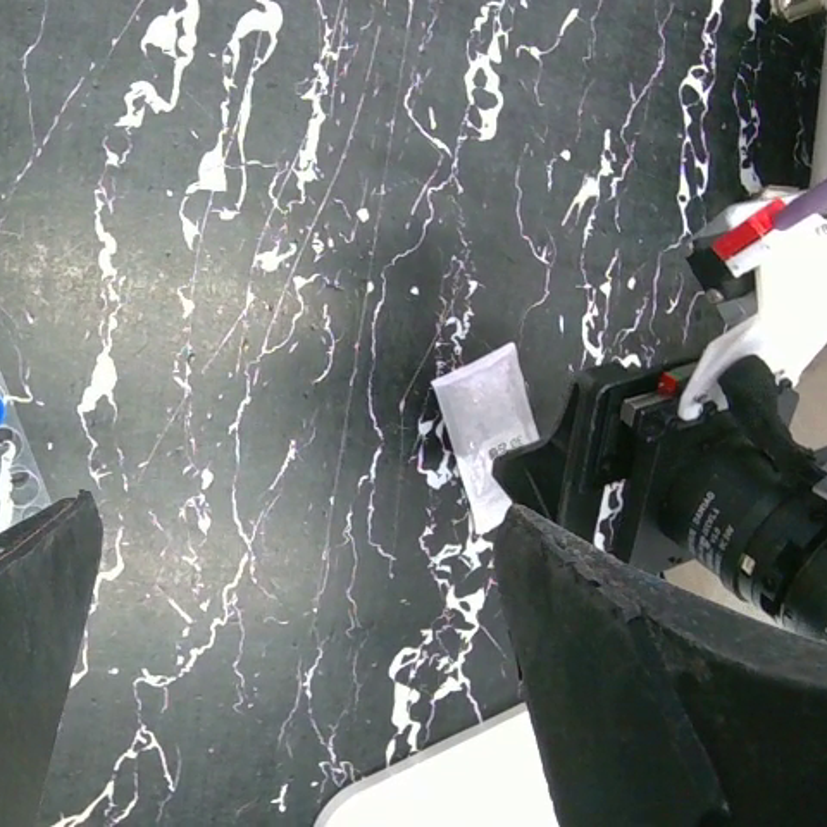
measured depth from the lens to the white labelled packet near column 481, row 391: 41.7 cm
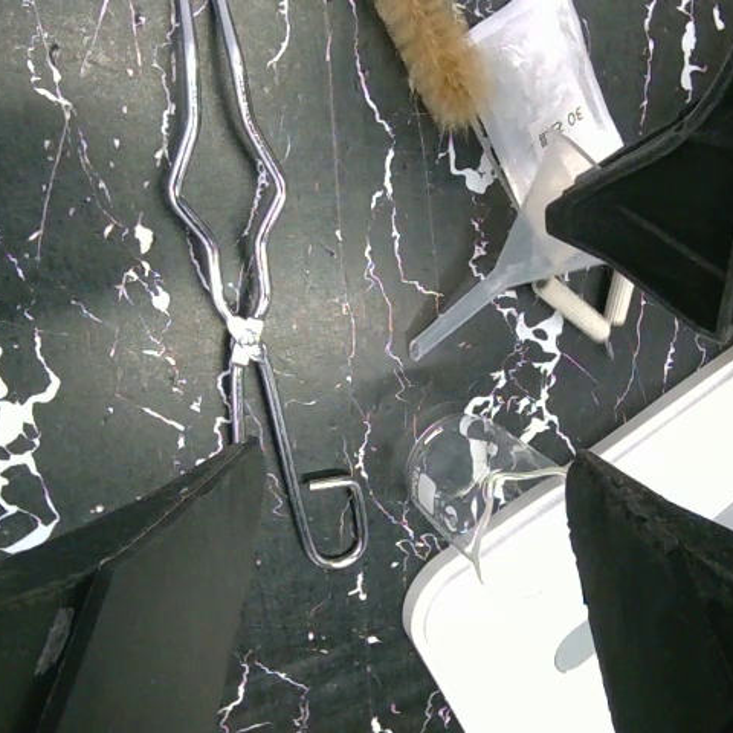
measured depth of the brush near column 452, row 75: 23.4 cm
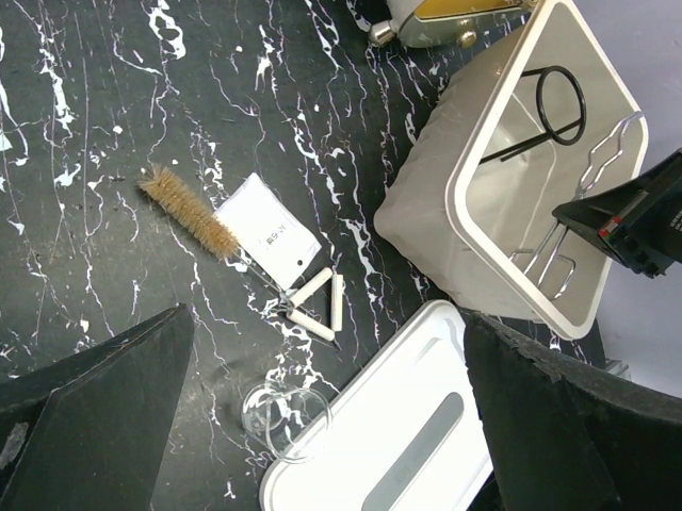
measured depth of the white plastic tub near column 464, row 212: 35.3 cm
